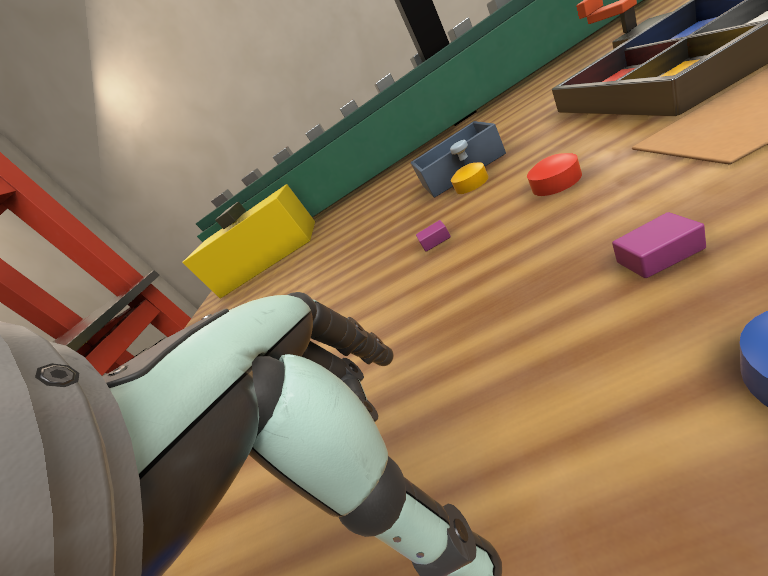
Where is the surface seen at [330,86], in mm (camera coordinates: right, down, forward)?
(-375, -1412, 2319)

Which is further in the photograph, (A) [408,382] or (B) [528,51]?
(B) [528,51]

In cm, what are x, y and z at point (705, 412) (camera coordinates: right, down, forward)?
(15.9, 6.2, 16.4)

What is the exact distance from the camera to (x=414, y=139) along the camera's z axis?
925 mm

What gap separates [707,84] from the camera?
1.179ft

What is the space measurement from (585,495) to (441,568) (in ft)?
0.388

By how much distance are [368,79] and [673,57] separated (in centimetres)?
225.3

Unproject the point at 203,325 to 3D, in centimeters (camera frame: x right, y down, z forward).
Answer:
(-4.3, 0.9, 7.9)

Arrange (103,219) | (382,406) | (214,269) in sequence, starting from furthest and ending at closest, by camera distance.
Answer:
(103,219), (214,269), (382,406)

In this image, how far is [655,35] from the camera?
21.06 inches

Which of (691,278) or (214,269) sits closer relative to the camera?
(691,278)

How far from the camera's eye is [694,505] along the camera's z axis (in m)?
0.143

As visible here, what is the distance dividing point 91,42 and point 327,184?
7.766ft

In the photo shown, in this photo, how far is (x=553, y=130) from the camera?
0.535 m

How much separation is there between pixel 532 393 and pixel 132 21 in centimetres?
301.1

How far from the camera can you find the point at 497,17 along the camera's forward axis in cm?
81.8

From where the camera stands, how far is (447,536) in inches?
3.46

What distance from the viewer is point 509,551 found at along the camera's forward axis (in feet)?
0.539

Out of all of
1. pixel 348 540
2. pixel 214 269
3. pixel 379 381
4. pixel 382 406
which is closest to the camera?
pixel 348 540

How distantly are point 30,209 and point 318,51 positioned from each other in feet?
6.405

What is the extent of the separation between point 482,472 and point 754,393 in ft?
0.454

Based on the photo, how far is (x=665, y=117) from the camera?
386 millimetres

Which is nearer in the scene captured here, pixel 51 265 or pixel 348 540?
pixel 348 540
